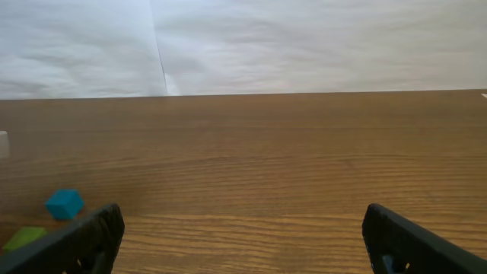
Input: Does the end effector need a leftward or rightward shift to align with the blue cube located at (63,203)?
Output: left
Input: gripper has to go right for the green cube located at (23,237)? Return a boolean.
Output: false
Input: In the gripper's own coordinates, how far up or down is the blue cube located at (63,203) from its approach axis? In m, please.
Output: down: 0.142 m
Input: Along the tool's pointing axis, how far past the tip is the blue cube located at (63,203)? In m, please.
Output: 0.156 m
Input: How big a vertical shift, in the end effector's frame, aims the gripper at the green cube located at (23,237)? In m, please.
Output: down: 0.141 m
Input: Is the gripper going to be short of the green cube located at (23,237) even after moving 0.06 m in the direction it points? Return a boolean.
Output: true
